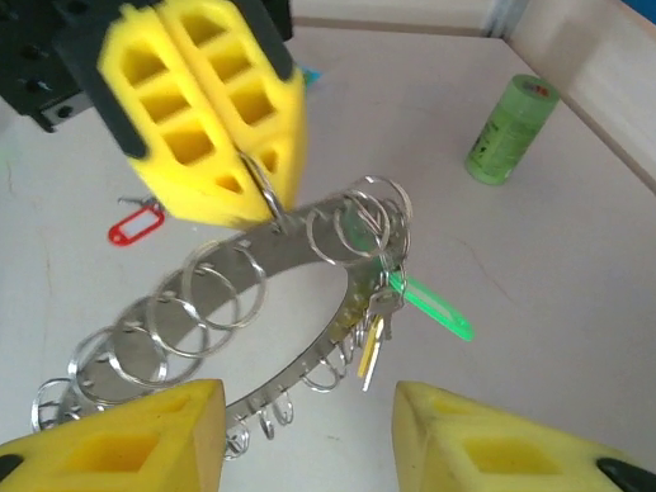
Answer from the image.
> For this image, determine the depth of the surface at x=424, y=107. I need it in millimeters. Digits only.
614
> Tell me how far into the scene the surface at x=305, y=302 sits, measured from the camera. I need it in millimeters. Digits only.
388
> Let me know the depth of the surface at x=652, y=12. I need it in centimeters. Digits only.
61.9
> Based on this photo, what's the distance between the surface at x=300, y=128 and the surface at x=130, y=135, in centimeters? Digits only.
4.4
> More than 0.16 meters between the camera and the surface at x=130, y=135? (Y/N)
N.
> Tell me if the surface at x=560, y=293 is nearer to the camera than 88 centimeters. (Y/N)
Y.
